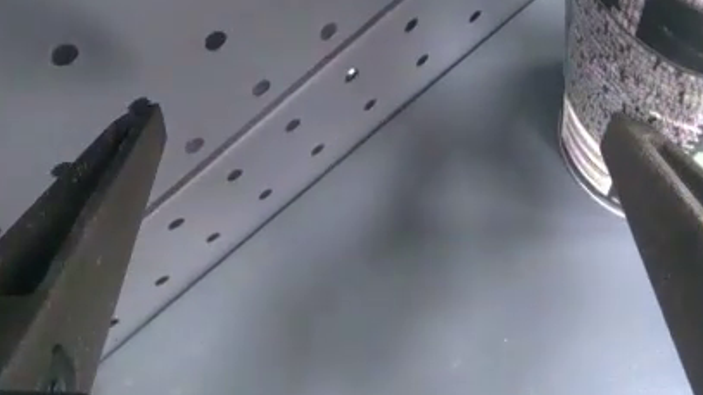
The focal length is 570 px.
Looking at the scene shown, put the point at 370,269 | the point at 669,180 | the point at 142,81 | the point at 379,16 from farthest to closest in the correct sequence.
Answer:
the point at 370,269, the point at 379,16, the point at 142,81, the point at 669,180

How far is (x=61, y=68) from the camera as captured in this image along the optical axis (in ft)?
0.39

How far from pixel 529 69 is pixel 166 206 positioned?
13.4 centimetres

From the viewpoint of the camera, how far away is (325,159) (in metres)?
0.21

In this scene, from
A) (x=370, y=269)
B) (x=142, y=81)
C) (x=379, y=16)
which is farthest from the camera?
(x=370, y=269)

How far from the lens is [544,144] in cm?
19.4

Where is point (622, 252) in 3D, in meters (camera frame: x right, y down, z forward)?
(0.085, 0.017, 0.179)

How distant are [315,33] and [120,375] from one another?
14.8 cm

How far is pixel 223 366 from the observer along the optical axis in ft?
0.67

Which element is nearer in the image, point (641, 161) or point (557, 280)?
point (641, 161)

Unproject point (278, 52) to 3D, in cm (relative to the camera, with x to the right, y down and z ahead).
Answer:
(-2.0, -4.0, 15.2)

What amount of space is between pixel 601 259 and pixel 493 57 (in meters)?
0.08

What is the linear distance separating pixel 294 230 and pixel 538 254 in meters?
0.09

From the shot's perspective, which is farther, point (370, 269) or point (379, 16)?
point (370, 269)

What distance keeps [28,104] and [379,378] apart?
0.13 m

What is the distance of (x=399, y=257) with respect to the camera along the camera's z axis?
197 mm

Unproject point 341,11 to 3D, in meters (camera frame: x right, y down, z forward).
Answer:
(-0.003, -0.052, 0.153)

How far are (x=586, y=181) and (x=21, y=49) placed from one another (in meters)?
0.16

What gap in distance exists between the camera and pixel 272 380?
197 mm

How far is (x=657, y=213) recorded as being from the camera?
0.10 meters

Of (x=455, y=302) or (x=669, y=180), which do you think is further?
(x=455, y=302)

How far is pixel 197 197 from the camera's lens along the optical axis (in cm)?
17.9

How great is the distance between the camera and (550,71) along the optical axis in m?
0.20
